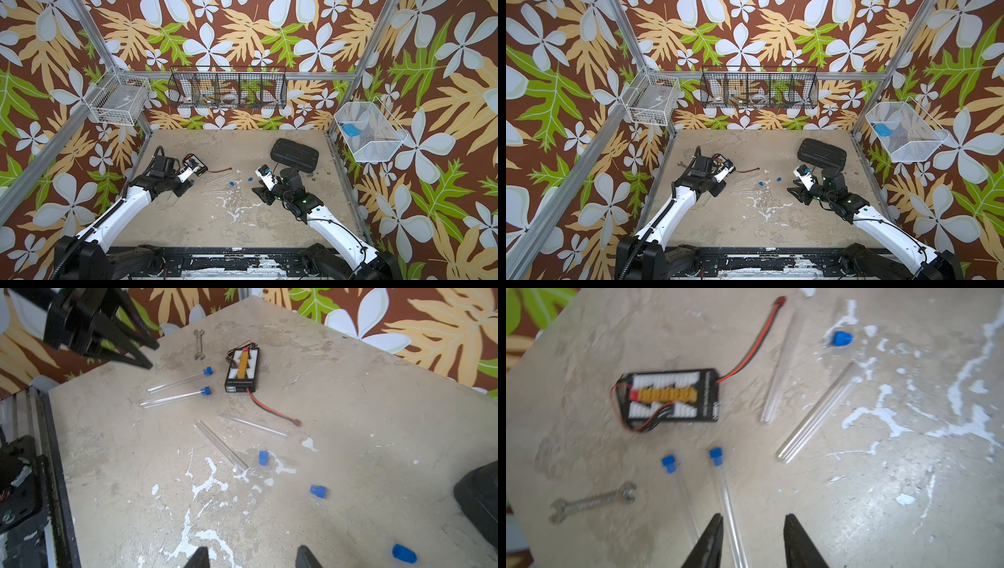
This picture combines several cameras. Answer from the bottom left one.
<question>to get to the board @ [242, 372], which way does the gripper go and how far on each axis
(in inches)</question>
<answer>About 1 inch to the left, 2 inches up and 15 inches forward.</answer>
